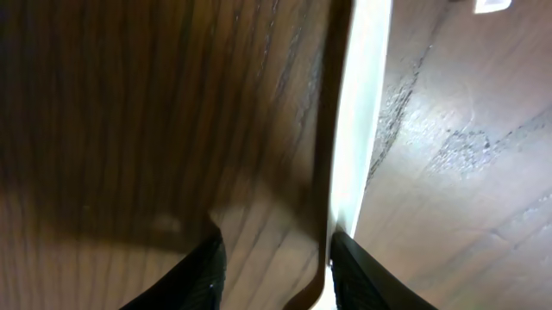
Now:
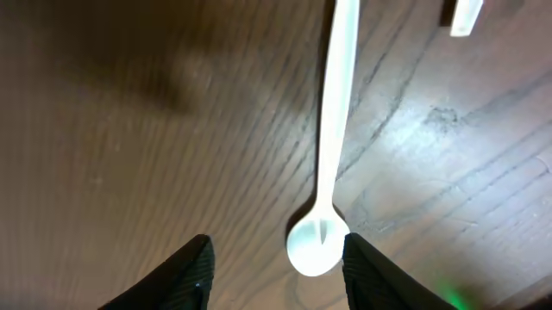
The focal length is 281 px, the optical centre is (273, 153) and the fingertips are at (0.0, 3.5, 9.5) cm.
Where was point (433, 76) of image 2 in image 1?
[448, 81]
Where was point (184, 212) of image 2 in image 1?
out of view
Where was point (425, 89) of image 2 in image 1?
[439, 101]
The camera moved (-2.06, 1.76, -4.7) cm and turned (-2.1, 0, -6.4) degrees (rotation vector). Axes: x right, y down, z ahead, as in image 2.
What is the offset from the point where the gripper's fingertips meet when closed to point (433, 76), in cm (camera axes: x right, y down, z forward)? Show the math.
In image 1: (448, 81)
Lens distortion: small
Corrected for the turn = (448, 81) rotated by (2.1, 0, 6.4) degrees = (457, 90)
Shift in x = 457 - 433 = 24 px
Pixels from centre = 457 - 273 = 184 px
Depth = (focal length × move right - pixels from centre × move ahead) / shift = (281 × (-2.06) - 184 × (-4.7)) / 24 = (-578.86 - (-864.8)) / 24 = 285.94 / 24 = 11.9 cm
Right of the camera = (x - centre x) × depth / focal length = (433 - 273) × 11.9 / 281 = 6.8 cm
Down from the camera = (y - centre y) × depth / focal length = (76 - 153) × 11.9 / 281 = -3.3 cm
From the fingertips = (right, down, depth) - fingertips = (6.8, -3.3, 11.9) - (0.0, 3.5, 9.5) = (6.8, -6.8, 2.4) cm
Would closing now pinch that exact spot? no
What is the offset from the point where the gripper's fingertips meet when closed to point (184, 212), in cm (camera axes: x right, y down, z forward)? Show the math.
In image 1: out of view, so can't triangulate
Depth ≈ 15.7 cm
Right of the camera = (x - centre x) × depth / focal length = (184 - 273) × 15.7 / 281 = -5.0 cm
Down from the camera = (y - centre y) × depth / focal length = (212 - 153) × 15.7 / 281 = 3.3 cm
From the fingertips = (right, down, depth) - fingertips = (-5.0, 3.3, 15.7) - (0.0, 3.5, 9.5) = (-5.0, -0.2, 6.2) cm
Would closing now pinch that exact spot? no
